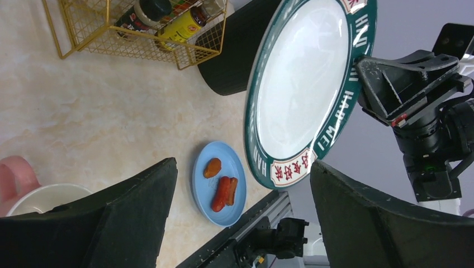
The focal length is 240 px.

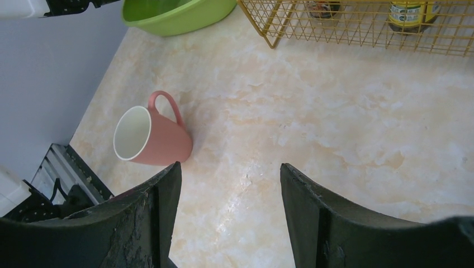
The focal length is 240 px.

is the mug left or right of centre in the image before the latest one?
left

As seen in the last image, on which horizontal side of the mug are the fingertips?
right

